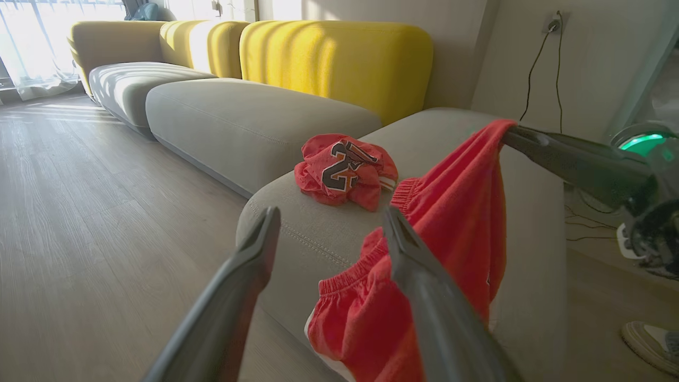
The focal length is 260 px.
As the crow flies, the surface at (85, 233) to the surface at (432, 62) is 1580 millimeters.
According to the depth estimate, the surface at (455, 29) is 1181 millimeters from the camera.
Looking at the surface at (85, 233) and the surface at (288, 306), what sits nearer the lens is the surface at (288, 306).
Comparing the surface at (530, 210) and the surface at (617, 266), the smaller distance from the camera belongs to the surface at (530, 210).
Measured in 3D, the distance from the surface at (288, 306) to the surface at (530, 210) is 506 millimeters.
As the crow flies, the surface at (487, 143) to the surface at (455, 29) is 1310 millimeters.
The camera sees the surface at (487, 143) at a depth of 161 millimeters.
